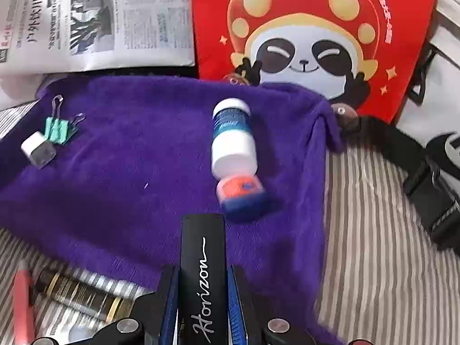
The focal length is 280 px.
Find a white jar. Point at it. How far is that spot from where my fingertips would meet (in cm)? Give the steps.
Where the fingertips would meet: pixel (205, 277), depth ≈ 12.9 cm
White jar: pixel (233, 142), depth ≈ 21.1 cm
Ahead = object depth − fingertip depth = 21.1 − 12.9 = 8.2 cm
Right of the fingertips ≈ 2.2 cm
Down from the fingertips ≈ -8.2 cm
Total distance = √(ahead² + right² + down²) = √(8.2² + 2.2² + (-8.2)²) = 11.8 cm
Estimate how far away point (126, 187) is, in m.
0.237
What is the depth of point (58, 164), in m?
0.263
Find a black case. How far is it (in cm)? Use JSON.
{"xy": [203, 264], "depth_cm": 11.9}
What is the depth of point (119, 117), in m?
0.298
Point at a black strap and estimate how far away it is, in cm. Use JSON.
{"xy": [441, 215], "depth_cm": 17.1}
